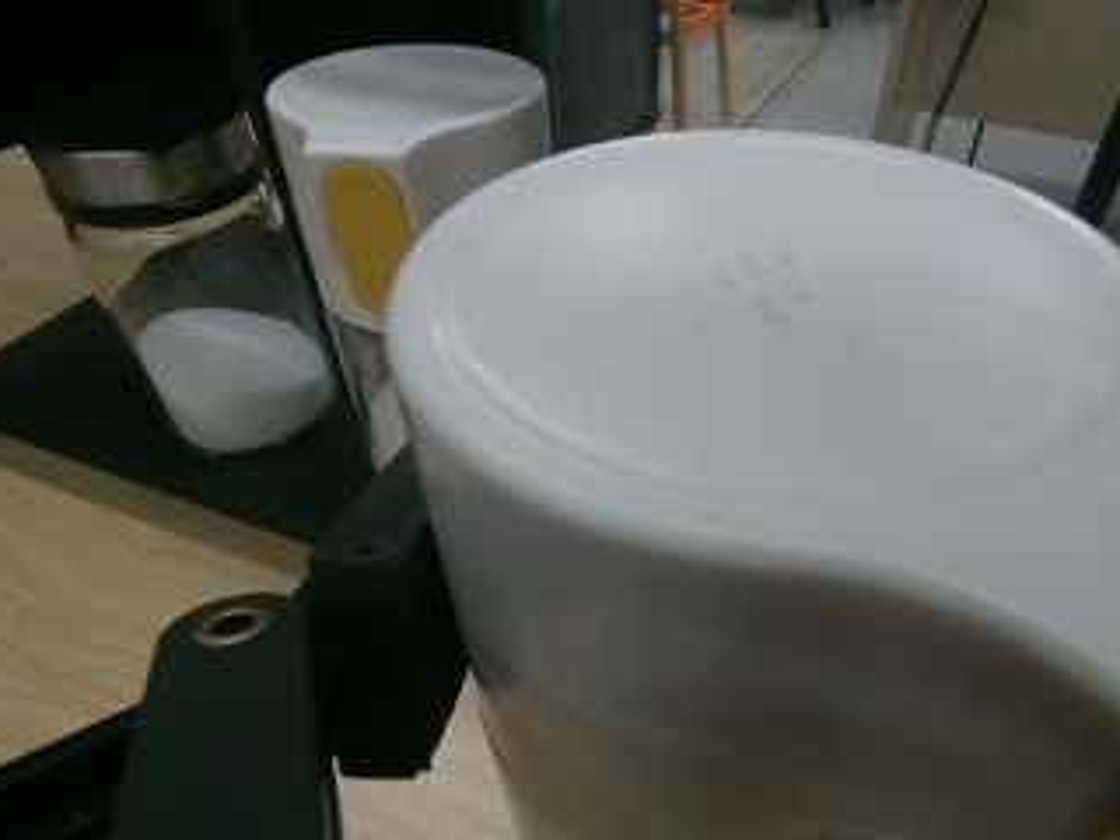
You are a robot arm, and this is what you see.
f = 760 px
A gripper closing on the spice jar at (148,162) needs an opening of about 5.7 centimetres.
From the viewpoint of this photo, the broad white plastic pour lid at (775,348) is 5.2 centimetres away.
